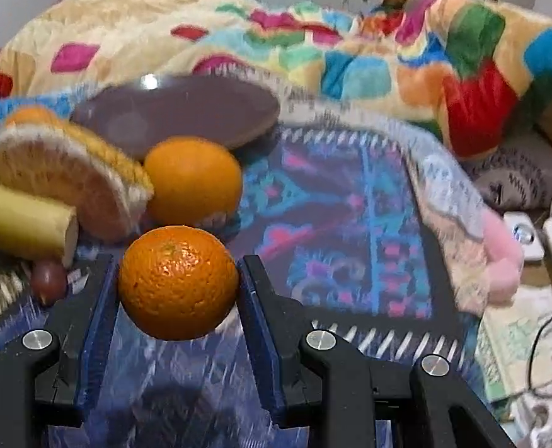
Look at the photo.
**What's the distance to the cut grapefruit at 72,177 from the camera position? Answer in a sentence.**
It's roughly 0.199 metres from the lens.

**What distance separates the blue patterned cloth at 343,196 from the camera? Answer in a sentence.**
It's roughly 0.274 metres from the lens.

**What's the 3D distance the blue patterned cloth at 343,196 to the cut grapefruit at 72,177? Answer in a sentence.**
They're about 0.180 metres apart.

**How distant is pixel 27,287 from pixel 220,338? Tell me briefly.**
Looks like 0.110 metres.

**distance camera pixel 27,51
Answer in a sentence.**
I'd estimate 0.631 metres.

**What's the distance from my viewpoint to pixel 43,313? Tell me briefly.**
Roughly 0.168 metres.

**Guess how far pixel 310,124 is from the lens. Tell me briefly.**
0.354 metres from the camera.

